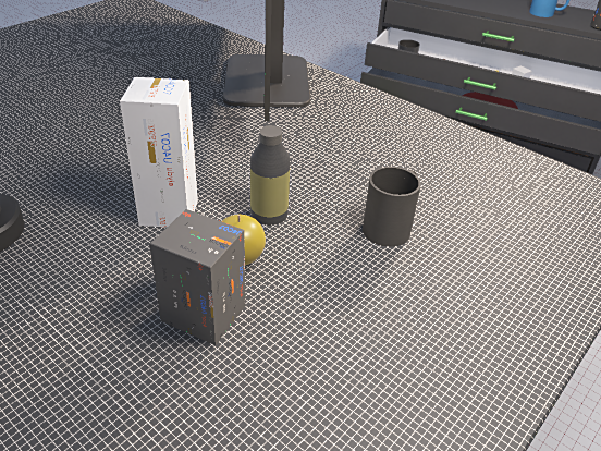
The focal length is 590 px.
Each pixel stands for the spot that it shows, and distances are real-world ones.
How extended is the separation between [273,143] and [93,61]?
0.659 m

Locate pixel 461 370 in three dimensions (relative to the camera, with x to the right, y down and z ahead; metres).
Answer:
(0.178, 0.161, 0.669)

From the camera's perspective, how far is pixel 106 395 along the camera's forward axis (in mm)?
620

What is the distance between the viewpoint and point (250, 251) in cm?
74.5

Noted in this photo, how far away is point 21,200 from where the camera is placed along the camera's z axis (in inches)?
33.89

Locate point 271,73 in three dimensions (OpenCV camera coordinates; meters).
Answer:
(-0.057, -0.301, 1.156)

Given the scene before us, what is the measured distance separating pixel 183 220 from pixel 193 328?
0.412ft

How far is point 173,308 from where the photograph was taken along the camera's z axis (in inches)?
26.46

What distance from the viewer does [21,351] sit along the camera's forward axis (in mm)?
657

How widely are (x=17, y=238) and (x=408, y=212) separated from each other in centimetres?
52.8

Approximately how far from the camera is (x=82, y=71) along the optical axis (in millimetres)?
1195

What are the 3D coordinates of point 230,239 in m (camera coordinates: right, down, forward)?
(-0.075, 0.014, 0.632)

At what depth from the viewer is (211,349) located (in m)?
0.674

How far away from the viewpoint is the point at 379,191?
77.3 centimetres

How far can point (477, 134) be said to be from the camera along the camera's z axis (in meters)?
1.069
